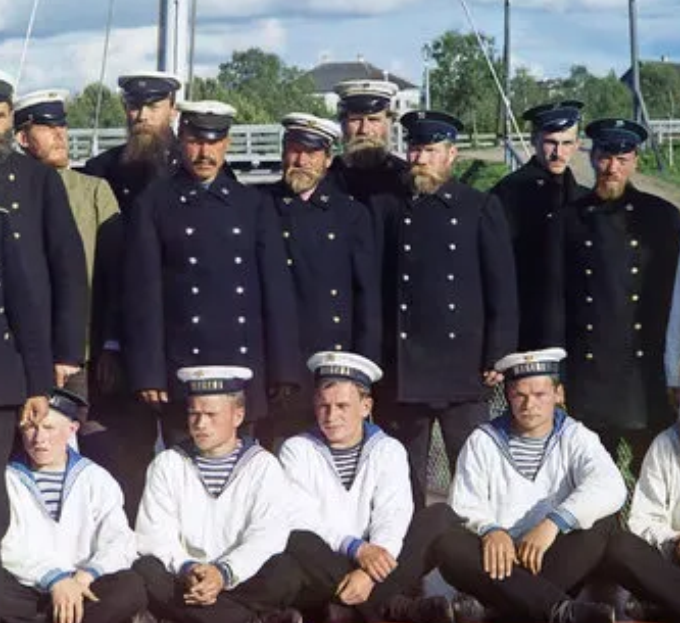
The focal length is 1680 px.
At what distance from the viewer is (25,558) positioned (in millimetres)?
5743

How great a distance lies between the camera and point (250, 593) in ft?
19.4

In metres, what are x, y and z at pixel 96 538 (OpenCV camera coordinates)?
(-0.85, 0.79, 5.84)

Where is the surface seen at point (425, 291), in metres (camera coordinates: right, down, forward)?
(0.33, -0.08, 6.38)

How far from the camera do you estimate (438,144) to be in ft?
20.8

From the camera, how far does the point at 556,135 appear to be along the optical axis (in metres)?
6.41

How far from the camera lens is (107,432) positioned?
21.8 ft

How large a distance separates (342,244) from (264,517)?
1.13 meters

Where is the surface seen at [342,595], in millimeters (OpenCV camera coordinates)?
(7, 1011, 5953)

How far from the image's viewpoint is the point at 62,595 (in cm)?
565

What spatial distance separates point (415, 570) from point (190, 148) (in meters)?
1.75

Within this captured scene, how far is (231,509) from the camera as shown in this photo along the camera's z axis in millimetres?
5958

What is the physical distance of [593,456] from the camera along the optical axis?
238 inches

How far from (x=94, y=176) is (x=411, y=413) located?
164 centimetres

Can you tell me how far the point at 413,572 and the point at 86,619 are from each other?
118cm

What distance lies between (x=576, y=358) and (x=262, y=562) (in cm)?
148

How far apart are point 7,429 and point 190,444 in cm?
74

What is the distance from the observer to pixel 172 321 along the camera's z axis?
20.3 ft
